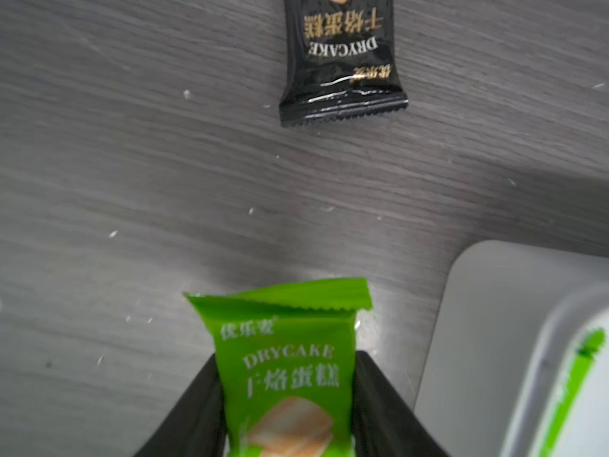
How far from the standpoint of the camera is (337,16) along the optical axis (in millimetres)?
106

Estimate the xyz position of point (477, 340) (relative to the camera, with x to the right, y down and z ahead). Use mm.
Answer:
(76, 46, 129)

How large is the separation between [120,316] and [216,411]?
8.6cm

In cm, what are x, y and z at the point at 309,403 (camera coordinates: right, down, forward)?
(0.1, 5.0, 8.5)

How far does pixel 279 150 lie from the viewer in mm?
126

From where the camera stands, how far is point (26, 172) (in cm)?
11.2

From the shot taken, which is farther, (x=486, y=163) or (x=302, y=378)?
(x=486, y=163)

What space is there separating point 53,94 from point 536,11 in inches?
8.72

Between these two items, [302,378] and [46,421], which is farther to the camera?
[46,421]

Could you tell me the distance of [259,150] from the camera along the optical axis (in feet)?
0.408

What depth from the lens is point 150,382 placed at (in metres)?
0.140

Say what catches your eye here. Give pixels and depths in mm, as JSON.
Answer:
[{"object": "loose black packet", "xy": [342, 48], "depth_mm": 108}]

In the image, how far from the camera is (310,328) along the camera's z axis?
78mm

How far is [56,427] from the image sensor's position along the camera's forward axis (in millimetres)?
138

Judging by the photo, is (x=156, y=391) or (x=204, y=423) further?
(x=156, y=391)

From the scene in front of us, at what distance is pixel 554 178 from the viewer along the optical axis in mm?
145

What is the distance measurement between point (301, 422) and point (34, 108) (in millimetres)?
162

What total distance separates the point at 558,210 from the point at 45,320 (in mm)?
267
